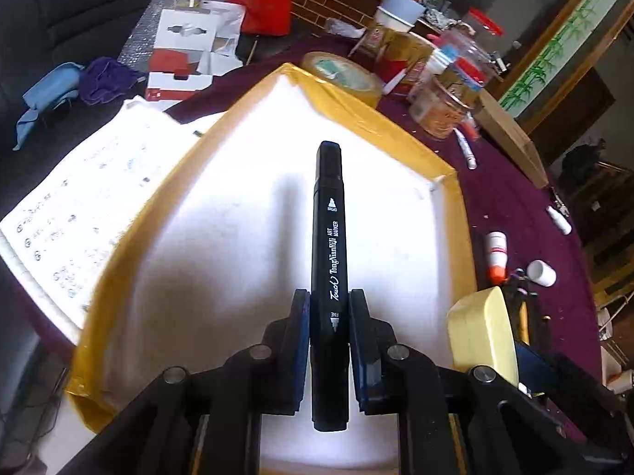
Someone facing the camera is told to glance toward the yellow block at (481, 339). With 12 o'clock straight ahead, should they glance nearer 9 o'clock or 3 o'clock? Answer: 9 o'clock
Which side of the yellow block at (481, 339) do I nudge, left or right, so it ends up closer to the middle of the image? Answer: right
